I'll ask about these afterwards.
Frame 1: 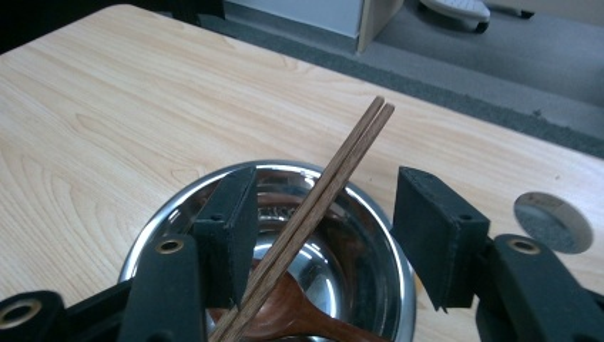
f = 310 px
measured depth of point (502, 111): 1192 millimetres
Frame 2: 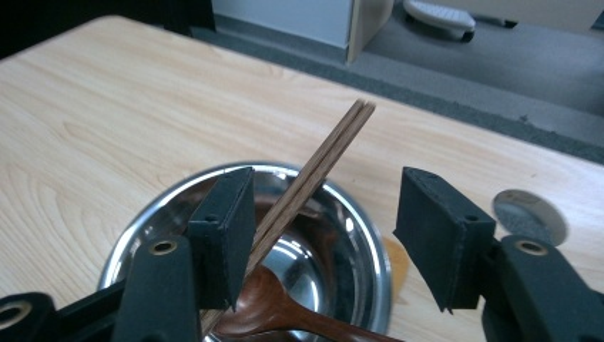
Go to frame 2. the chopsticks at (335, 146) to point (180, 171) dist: 134 millimetres
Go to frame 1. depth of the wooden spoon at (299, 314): 145 millimetres
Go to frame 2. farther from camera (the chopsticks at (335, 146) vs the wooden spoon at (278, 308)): the chopsticks
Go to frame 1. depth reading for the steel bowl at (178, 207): 166 millimetres
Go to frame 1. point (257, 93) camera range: 305 millimetres
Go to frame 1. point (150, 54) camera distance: 347 millimetres
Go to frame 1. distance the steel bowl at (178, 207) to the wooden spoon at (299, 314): 83 millimetres
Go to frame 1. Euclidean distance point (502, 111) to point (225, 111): 1255 millimetres
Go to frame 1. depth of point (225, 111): 288 millimetres
